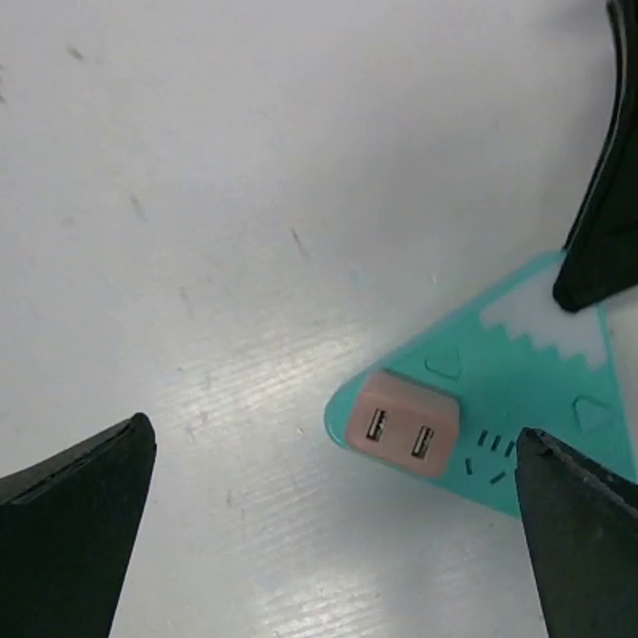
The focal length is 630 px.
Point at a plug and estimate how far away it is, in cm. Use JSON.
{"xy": [405, 424], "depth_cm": 26.3}
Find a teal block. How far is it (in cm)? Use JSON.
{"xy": [523, 363], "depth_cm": 26.9}
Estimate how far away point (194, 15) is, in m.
0.327
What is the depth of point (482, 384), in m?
0.270
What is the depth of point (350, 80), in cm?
32.0
